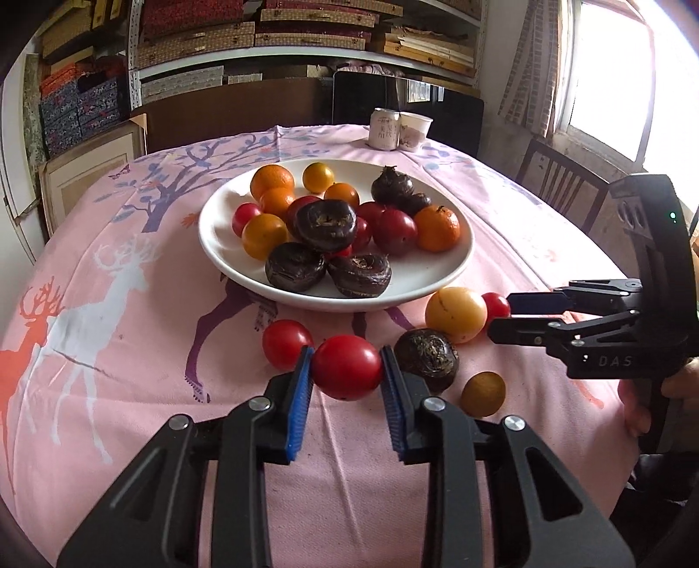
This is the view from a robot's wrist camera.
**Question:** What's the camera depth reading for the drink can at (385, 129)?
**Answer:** 49.0 cm

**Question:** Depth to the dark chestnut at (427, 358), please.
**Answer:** 14.2 cm

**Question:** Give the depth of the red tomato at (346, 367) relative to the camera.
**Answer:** 10.0 cm

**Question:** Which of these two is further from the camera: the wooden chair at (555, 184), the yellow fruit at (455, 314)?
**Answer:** the wooden chair

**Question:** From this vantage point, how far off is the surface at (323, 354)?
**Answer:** 10.5 cm

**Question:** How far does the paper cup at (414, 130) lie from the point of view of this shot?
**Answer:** 49.5 cm

